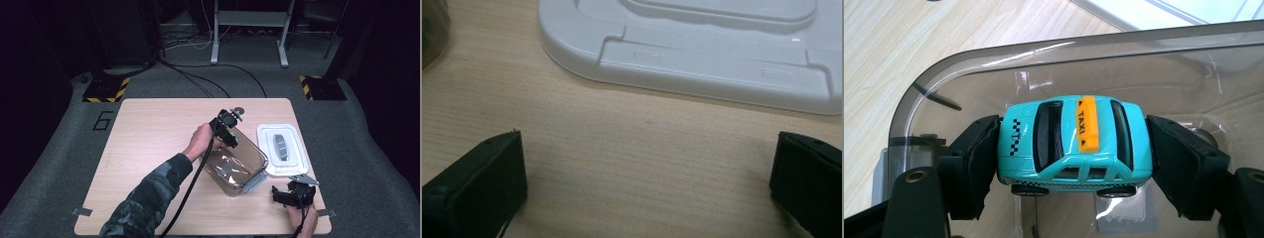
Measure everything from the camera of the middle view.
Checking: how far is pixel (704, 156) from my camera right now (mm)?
~104 millimeters
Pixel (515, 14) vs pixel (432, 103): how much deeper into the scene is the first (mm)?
~27 millimeters
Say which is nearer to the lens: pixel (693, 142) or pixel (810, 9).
pixel (693, 142)
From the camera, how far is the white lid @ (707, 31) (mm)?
~128 millimeters
